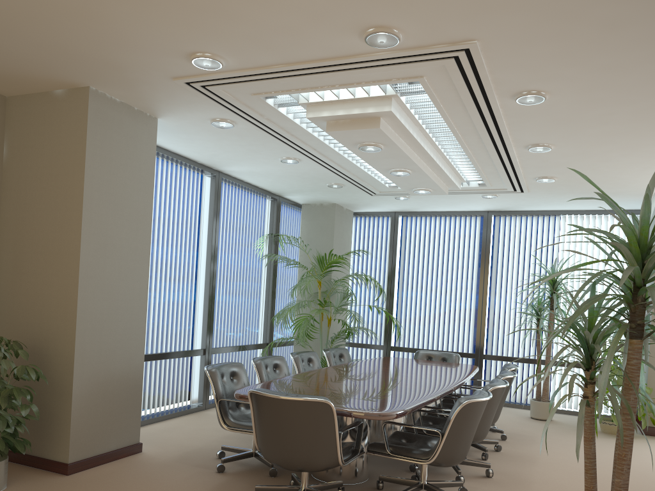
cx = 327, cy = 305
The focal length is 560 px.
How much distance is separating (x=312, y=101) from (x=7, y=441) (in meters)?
3.37

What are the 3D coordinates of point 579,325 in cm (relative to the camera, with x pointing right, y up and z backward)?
(93, -7, -209)

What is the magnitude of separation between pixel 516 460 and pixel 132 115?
4834 mm

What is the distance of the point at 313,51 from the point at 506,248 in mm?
6101

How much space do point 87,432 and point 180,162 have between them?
10.9ft

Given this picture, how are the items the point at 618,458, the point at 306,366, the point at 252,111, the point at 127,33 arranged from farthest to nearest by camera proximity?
the point at 306,366, the point at 252,111, the point at 127,33, the point at 618,458

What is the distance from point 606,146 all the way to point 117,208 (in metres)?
4.37

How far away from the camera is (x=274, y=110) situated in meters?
4.69

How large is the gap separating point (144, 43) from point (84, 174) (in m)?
1.27

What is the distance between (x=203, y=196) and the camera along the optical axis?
23.4ft

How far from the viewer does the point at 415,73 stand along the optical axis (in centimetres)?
378

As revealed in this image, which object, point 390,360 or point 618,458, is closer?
point 618,458

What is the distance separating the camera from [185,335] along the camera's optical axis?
22.6ft

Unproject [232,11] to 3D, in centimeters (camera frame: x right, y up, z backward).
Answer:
(-52, 162, -310)

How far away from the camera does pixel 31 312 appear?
15.1ft

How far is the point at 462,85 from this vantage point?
12.9ft

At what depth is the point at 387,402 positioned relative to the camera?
421cm

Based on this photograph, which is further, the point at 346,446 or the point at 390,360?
the point at 390,360

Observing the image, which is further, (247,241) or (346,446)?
(247,241)

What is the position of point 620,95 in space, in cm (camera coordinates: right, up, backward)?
(205, 147, -396)

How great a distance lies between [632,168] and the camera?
231 inches

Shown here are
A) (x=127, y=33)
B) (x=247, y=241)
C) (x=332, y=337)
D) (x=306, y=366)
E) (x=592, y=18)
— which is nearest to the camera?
(x=592, y=18)

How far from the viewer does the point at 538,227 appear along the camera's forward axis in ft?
28.5
